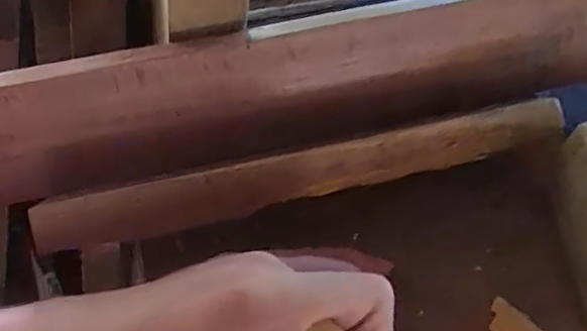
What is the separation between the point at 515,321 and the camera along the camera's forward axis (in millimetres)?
236

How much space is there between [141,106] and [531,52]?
0.645 feet

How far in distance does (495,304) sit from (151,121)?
0.174 m

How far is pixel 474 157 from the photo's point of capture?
0.265 m

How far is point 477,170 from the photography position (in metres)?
0.269

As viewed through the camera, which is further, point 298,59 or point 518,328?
point 298,59

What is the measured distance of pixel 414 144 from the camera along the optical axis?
0.249 m

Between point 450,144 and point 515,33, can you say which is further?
point 515,33

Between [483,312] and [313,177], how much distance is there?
0.300 ft

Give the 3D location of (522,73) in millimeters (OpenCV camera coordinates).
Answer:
(121, -49, 301)

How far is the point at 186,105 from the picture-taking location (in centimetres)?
26.7

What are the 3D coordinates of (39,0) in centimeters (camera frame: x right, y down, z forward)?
(-23.7, -15.4, 53.3)

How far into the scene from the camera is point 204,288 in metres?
0.191

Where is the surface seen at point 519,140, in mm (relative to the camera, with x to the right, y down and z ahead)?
(105, -11, 264)

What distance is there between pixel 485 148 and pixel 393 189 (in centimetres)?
4.5

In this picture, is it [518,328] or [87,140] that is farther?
[87,140]

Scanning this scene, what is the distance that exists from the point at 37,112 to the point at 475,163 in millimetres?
200

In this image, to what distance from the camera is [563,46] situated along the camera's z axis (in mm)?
294

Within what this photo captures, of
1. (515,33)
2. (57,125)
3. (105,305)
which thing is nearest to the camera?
(105,305)

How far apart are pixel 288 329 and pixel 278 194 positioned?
3.16 inches

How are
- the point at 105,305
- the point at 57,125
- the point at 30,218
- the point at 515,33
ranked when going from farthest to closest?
the point at 515,33 → the point at 57,125 → the point at 30,218 → the point at 105,305

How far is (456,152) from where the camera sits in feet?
0.849

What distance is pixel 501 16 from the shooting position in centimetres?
27.7
